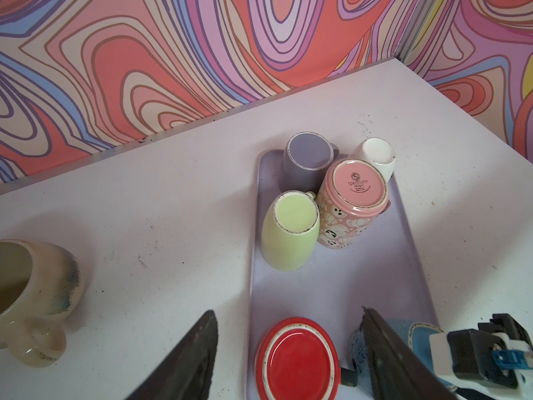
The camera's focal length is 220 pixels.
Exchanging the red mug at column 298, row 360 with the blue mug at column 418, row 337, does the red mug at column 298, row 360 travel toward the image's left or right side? right
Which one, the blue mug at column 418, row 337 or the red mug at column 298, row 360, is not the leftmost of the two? the blue mug
